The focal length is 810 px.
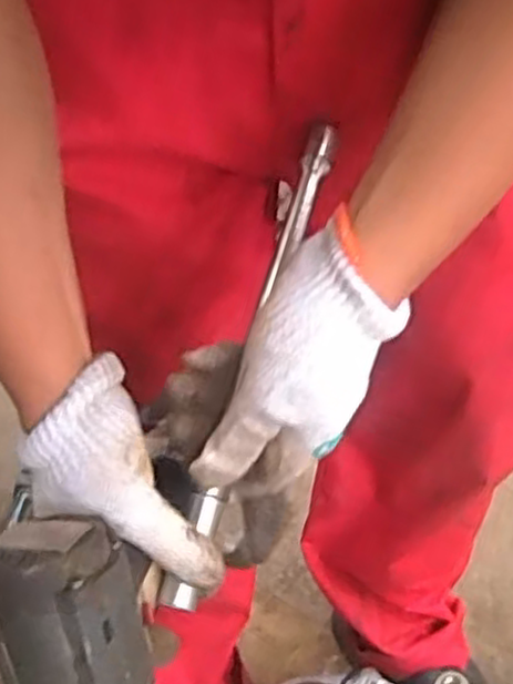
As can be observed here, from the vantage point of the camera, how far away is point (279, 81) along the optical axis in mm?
508

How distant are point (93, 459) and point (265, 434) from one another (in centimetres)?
9.0

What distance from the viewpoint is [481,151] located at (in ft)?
1.241

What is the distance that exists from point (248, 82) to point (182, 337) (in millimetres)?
168

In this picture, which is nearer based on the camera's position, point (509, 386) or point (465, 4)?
point (465, 4)

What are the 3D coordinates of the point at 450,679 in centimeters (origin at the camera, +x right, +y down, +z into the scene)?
(15.8, 27.0, 62.6)

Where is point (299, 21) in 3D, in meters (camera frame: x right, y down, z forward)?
(0.021, -0.165, 0.487)

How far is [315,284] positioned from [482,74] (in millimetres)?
106

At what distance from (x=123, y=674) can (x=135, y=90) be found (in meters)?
0.333

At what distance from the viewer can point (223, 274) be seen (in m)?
0.588

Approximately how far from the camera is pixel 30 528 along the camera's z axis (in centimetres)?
35.3

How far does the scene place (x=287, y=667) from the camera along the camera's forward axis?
907 mm

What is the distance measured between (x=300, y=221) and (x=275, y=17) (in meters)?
0.105

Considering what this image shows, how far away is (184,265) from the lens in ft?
1.860

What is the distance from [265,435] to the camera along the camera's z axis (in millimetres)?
424

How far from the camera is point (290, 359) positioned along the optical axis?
39.8 centimetres

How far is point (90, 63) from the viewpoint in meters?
0.506

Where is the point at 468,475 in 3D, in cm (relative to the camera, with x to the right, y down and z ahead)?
(16.8, 10.7, 65.2)

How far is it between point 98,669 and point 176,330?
28.9 centimetres
